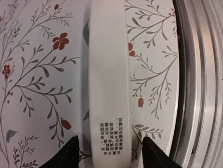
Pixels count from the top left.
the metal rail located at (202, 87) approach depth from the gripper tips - 3.4 cm.
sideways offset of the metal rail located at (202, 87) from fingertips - Right by 10.5 cm.
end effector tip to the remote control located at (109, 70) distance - 6.1 cm.
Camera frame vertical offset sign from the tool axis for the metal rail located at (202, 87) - Up.
